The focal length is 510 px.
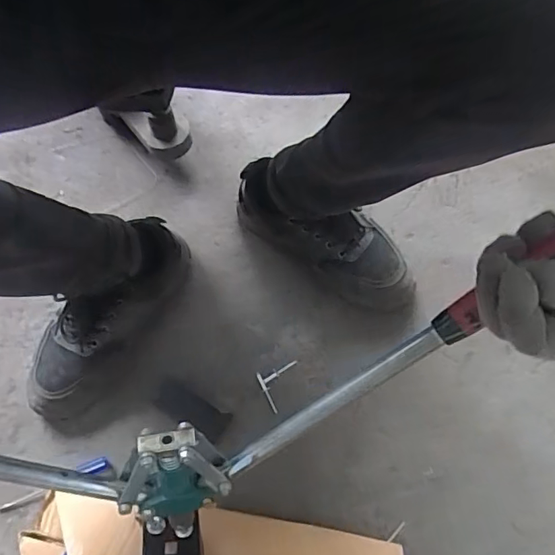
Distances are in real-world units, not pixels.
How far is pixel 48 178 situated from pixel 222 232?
289 mm

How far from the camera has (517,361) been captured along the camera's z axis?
0.596m

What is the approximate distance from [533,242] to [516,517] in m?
0.343

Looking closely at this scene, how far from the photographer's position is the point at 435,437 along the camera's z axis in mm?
575

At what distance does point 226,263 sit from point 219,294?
48 mm

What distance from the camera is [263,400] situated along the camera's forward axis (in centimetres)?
58.8

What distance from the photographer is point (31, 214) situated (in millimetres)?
458

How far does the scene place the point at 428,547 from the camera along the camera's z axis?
519 millimetres

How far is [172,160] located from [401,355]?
51.5 centimetres

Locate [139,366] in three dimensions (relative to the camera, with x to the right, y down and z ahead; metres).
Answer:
(-0.156, 0.101, 0.574)

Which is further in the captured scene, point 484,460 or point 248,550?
point 484,460

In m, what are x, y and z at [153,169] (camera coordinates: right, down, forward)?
(-0.185, -0.161, 0.757)

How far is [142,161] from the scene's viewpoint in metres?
0.761

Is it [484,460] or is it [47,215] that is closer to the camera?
[47,215]

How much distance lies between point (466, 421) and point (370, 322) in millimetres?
156

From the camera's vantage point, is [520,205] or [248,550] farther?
[520,205]

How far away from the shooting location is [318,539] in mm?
492

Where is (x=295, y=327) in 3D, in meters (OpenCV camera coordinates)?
(0.022, 0.061, 0.628)

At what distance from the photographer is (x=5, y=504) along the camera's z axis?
0.546 m

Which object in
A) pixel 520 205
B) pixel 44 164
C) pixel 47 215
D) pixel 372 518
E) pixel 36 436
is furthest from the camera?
pixel 44 164

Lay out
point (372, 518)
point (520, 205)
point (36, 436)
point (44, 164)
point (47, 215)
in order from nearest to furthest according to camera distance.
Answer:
point (47, 215)
point (372, 518)
point (36, 436)
point (520, 205)
point (44, 164)

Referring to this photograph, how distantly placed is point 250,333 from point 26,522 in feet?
1.032

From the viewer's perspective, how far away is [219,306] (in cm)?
64.7
